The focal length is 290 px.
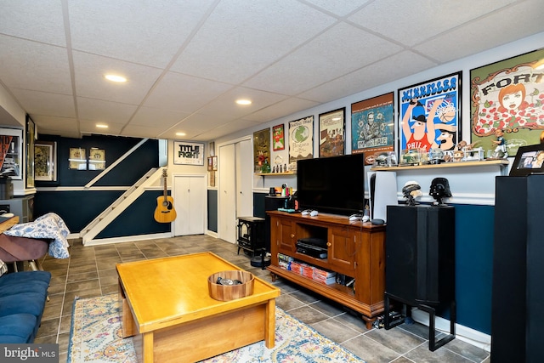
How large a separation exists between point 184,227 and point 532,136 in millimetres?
6339

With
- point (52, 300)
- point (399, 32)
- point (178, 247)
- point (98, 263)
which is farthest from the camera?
point (178, 247)

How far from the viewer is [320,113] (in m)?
3.72

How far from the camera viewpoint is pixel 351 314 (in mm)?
2713

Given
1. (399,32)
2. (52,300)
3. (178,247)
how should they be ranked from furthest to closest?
(178,247) > (52,300) > (399,32)

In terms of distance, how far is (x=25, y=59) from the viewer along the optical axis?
2.29 metres

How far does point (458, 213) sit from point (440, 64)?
1272 millimetres

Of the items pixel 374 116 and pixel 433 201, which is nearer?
pixel 433 201

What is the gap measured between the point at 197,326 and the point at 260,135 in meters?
3.50

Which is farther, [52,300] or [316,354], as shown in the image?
[52,300]

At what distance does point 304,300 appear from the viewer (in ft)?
10.00

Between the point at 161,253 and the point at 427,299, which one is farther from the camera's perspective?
the point at 161,253

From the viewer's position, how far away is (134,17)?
174cm

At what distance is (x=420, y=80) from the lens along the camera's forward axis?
2.65 metres

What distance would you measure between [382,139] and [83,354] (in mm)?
3124

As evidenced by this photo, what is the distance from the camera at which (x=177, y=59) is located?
7.70ft

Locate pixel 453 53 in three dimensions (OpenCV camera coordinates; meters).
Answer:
(1.42, -1.00, 2.26)

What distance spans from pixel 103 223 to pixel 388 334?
574 cm

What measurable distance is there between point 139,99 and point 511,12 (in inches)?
137

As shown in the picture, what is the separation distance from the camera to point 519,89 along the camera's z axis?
80.7 inches

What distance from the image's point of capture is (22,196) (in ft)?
13.0

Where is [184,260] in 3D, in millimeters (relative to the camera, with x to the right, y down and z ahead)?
(-892, 801, 2926)

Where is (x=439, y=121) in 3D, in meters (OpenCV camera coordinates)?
(1.46, -0.52, 2.51)
